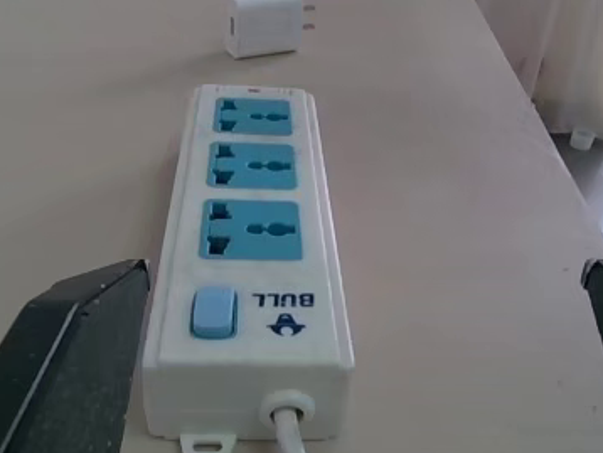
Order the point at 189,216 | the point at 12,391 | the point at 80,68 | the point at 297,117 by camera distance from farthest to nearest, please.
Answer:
the point at 80,68
the point at 297,117
the point at 189,216
the point at 12,391

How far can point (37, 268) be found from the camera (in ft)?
0.83

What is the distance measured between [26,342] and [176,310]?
11.9cm

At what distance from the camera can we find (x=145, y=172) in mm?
311

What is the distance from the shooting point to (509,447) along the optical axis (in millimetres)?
201

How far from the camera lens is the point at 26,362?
0.224 ft

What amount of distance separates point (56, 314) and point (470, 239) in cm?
23.3

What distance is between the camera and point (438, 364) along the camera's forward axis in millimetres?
228

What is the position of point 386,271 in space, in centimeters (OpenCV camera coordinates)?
(3.4, 1.8, 26.5)

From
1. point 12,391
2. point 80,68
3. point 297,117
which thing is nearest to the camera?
point 12,391

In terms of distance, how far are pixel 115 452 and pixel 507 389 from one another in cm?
16.5

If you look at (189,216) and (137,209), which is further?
(137,209)

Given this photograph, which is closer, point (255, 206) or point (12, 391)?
point (12, 391)

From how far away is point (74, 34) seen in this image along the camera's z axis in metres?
0.44

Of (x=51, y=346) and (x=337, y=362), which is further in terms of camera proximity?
(x=337, y=362)

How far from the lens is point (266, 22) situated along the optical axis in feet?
1.38

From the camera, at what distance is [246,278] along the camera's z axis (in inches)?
7.95

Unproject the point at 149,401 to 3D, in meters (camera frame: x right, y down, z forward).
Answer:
(-0.042, 0.049, 0.184)

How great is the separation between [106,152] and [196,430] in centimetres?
17.5

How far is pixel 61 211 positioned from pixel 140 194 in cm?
3.5

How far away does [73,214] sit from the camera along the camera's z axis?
0.28 metres

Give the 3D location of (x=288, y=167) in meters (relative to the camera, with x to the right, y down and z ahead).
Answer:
(-0.005, -0.023, 0.255)

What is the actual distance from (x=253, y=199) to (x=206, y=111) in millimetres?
67
